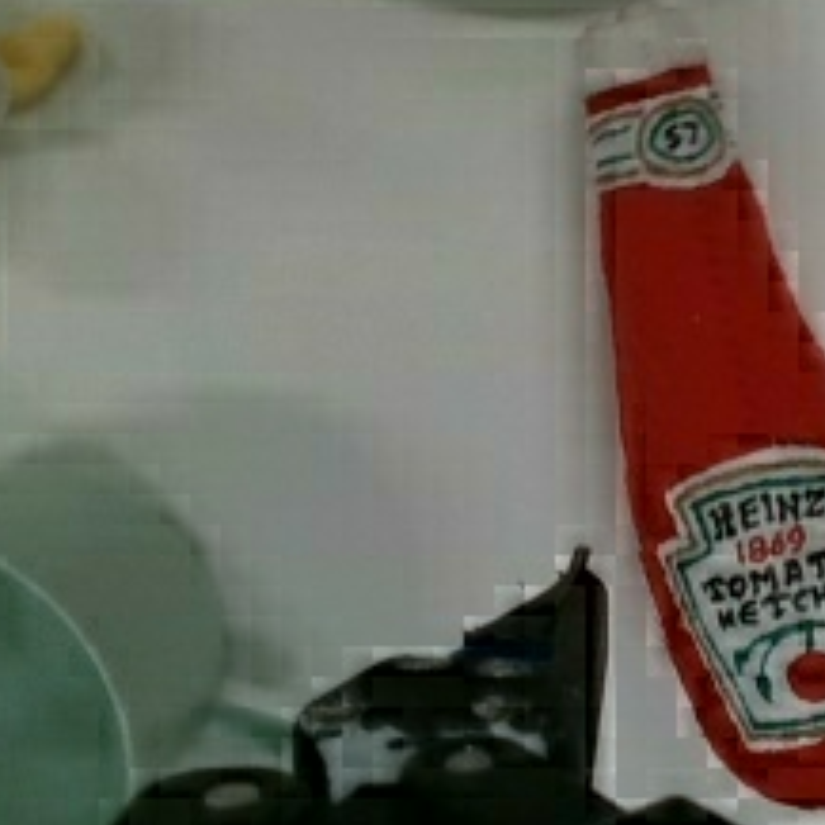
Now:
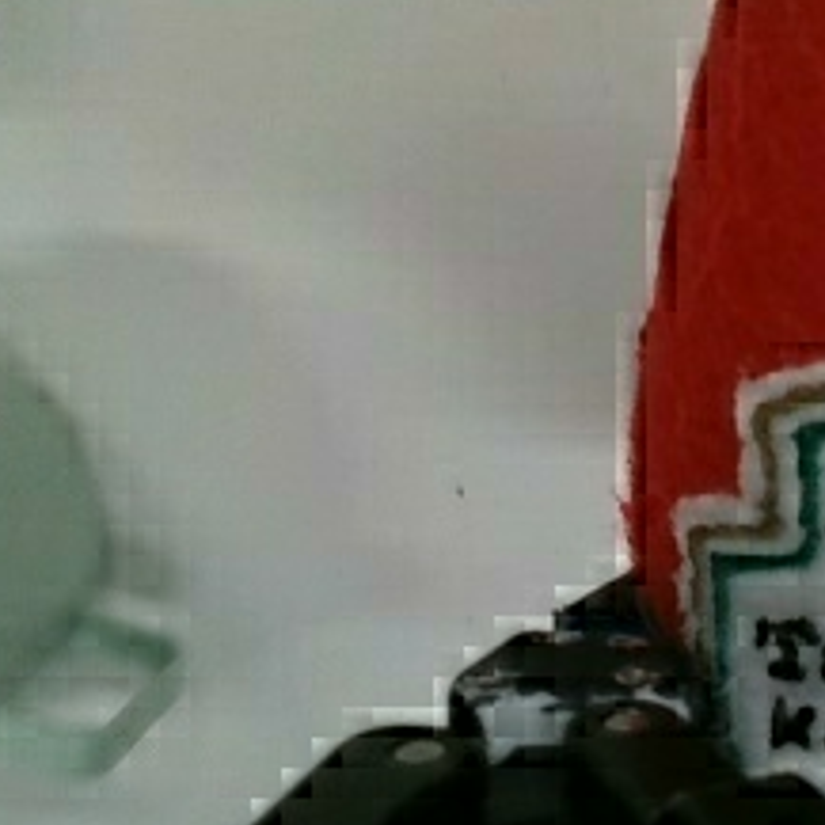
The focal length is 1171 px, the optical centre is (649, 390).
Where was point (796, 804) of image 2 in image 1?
on the gripper
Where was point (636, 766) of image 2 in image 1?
on the gripper
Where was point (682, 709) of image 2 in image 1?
on the gripper
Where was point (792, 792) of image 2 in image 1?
on the gripper
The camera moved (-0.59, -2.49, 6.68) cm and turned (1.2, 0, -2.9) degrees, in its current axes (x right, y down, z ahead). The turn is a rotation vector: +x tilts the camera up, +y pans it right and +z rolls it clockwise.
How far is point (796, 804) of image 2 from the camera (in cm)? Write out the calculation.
In image 1: it moves with the camera, so can't triangulate
Estimated depth ≈ 8.7 cm
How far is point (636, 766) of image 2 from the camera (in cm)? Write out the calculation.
In image 1: it moves with the camera, so can't triangulate
Estimated depth ≈ 10.1 cm
